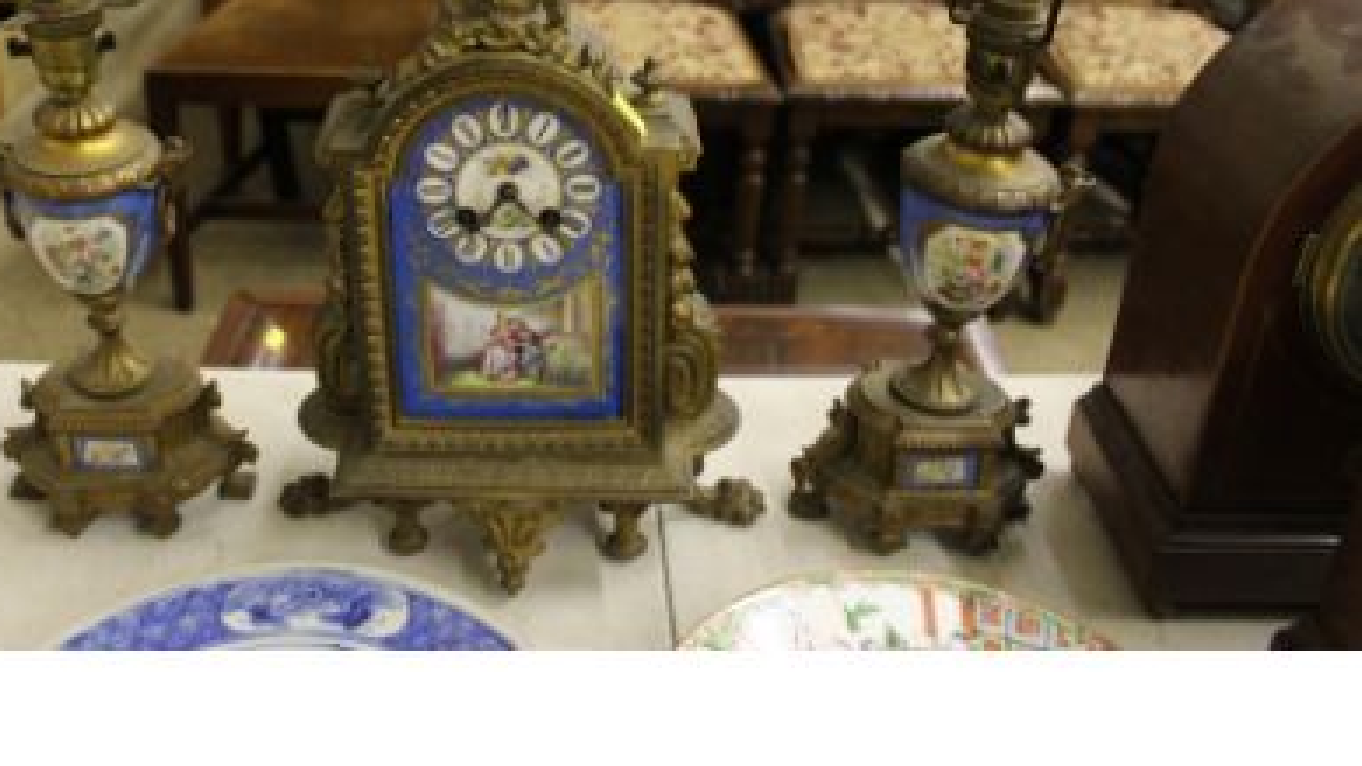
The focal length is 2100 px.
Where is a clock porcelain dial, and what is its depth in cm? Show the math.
Location: (505, 264)
Edge pixels: (495, 96), (519, 417)
Span in pixels = sqrt((519 - 495)^2 + (417 - 96)^2) = 322 px
Physical span: about 13.8 cm
Distance from the camera = focal length * physical span / span in pixels = 2100 * 13.8 / 322 = 90.0 cm
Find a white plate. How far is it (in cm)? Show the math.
Location: (887, 617)
Edge pixels: (691, 631), (1115, 645)
Span in pixels = sqrt((1115 - 691)^2 + (645 - 631)^2) = 424 px
Physical span: about 17.9 cm
Distance from the camera = focal length * physical span / span in pixels = 2100 * 17.9 / 424 = 88.7 cm
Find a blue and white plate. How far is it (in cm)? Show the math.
Location: (292, 617)
Edge pixels: (61, 645), (502, 631)
Span in pixels = sqrt((502 - 61)^2 + (645 - 631)^2) = 441 px
Physical span: about 18.6 cm
Distance from the camera = focal length * physical span / span in pixels = 2100 * 18.6 / 441 = 88.6 cm
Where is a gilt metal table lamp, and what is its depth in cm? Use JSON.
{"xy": [85, 180], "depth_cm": 89.8}
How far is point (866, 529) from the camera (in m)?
0.950
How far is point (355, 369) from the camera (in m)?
0.931
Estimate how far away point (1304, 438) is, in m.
0.888
